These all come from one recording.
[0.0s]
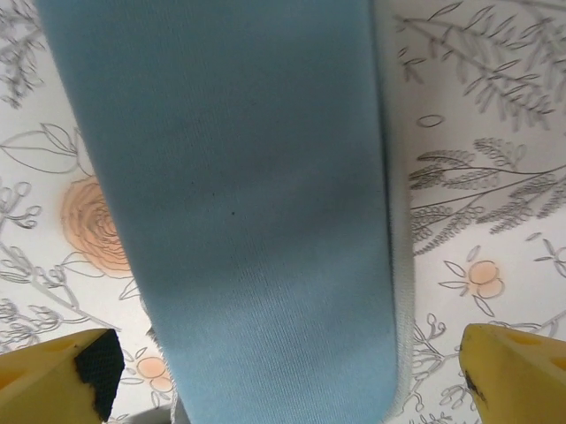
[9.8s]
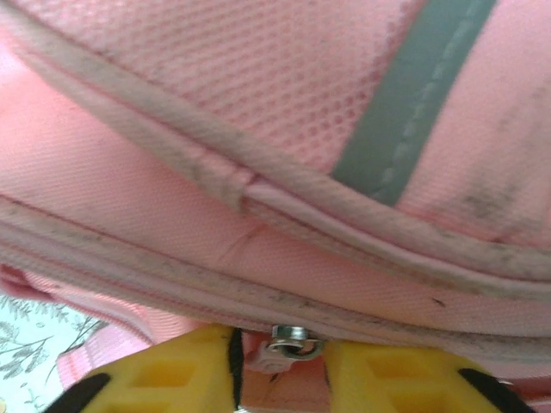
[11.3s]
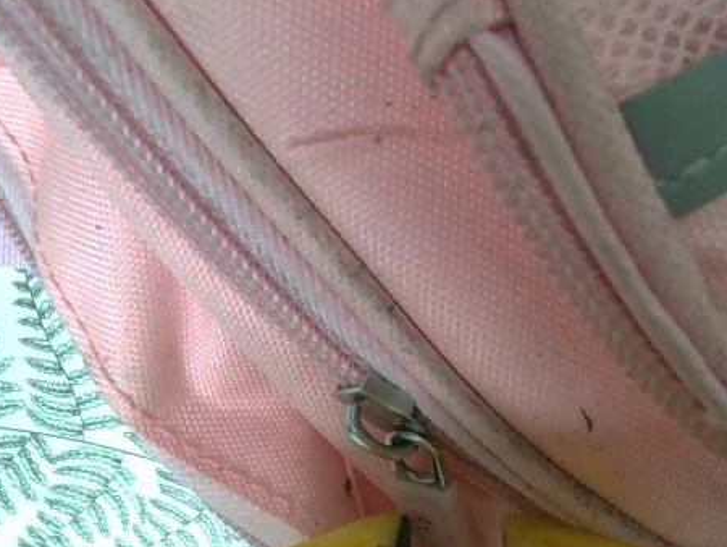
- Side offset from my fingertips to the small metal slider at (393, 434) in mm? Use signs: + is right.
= -8
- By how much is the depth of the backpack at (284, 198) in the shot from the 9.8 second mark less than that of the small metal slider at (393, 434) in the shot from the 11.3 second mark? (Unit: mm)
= 28
